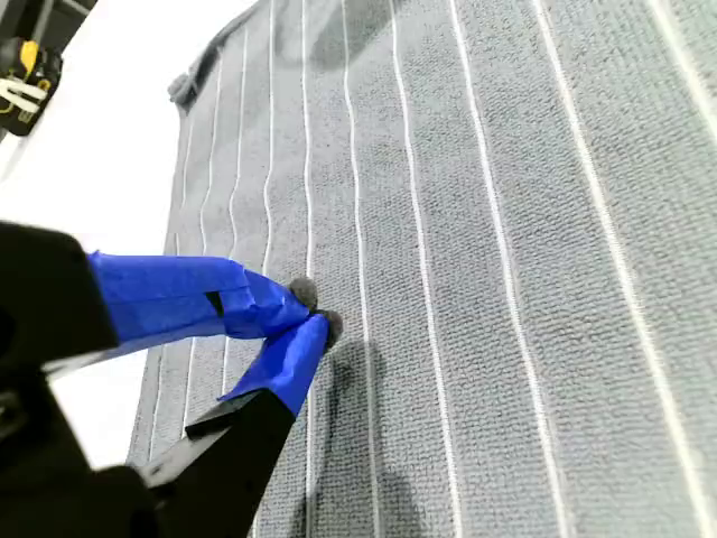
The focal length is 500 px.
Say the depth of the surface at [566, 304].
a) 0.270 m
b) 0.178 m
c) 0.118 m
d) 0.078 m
c
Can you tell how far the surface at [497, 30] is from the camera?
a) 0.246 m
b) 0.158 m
b
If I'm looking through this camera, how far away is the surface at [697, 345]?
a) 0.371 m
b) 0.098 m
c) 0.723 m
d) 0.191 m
b
